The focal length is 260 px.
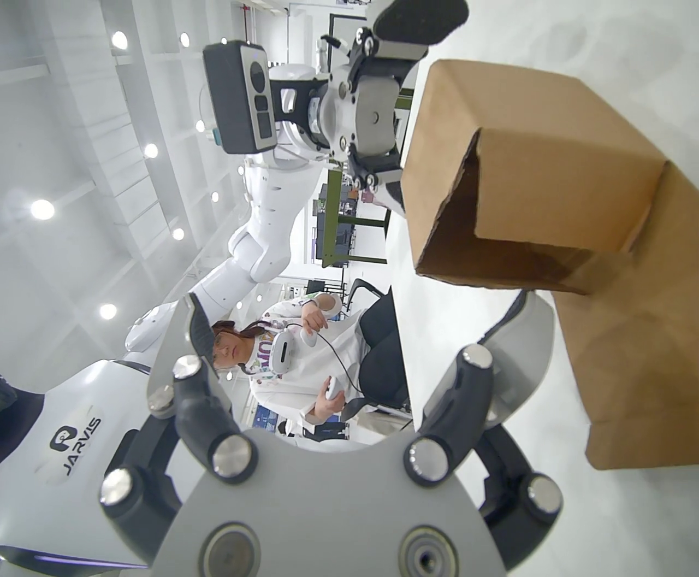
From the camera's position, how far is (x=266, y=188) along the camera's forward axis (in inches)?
14.74

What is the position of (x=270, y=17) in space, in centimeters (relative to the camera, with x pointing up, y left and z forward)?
(503.0, 154.1, 485.7)

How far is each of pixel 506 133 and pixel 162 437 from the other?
0.139 m

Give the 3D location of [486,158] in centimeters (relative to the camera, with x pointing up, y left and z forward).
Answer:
(3.8, -4.7, 8.6)

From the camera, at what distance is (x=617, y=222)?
9.2 cm

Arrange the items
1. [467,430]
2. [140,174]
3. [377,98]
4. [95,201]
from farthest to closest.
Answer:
[140,174], [95,201], [377,98], [467,430]

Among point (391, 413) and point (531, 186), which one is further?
point (391, 413)

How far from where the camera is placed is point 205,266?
18.176ft

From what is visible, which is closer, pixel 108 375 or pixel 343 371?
pixel 108 375

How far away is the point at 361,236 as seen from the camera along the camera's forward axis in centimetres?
368.4

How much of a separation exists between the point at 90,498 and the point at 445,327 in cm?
47.9

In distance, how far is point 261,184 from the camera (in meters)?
0.373

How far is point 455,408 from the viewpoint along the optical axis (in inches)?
2.52

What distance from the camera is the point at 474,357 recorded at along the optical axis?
7.4cm

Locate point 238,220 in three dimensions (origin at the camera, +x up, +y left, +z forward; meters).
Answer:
(1.258, 2.685, 6.368)

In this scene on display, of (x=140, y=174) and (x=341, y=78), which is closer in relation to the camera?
(x=341, y=78)

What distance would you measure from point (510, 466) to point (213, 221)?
657.2 centimetres

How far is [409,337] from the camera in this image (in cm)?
42.5

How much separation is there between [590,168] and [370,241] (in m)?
3.550

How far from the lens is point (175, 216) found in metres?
4.944

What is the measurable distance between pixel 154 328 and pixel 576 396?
0.617 metres

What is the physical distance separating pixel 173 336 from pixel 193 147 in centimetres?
607.5

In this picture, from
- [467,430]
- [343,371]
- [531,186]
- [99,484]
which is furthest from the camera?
[343,371]
